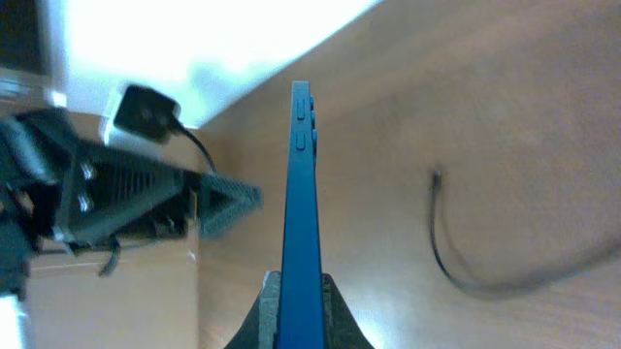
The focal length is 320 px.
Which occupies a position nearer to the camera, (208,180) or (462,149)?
(208,180)

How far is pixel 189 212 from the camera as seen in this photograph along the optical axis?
1.014 feet

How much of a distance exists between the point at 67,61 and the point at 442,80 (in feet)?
2.26

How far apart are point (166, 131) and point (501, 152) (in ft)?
1.10

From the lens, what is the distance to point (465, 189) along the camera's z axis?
35.4cm

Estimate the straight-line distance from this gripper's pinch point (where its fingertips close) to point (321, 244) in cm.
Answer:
45.2

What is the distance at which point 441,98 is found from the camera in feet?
1.26

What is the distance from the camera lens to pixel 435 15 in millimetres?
396

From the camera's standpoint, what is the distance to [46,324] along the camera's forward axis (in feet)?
2.48

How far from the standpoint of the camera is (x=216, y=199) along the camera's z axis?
0.30 meters

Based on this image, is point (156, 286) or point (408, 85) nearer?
point (408, 85)

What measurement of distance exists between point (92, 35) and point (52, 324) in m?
0.70

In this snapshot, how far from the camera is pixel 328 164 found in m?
0.54

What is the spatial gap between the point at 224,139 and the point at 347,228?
20.78 inches

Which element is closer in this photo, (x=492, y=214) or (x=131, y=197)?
(x=131, y=197)

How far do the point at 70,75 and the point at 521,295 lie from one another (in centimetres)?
87.1

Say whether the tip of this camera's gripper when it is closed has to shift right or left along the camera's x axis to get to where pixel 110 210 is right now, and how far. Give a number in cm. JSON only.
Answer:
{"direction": "left", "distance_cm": 12.6}

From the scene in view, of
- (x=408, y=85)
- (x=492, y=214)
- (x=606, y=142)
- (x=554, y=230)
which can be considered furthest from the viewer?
(x=408, y=85)

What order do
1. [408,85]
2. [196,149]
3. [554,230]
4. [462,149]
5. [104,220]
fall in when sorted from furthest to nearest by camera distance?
[196,149]
[408,85]
[462,149]
[554,230]
[104,220]

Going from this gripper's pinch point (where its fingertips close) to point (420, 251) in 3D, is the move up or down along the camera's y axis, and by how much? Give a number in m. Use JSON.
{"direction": "down", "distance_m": 0.063}

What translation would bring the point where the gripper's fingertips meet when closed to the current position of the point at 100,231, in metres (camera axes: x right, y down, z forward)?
(-0.131, 0.002, 0.103)

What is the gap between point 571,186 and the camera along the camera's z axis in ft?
0.92

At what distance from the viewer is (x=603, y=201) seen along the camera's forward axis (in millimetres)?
263

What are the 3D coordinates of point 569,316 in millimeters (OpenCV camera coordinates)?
(231, 126, 275)

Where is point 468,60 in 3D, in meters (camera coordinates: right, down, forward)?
(0.185, -0.130, 0.360)

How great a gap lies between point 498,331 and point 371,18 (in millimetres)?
442

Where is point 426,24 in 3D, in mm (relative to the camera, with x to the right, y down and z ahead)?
(154, -193, 405)
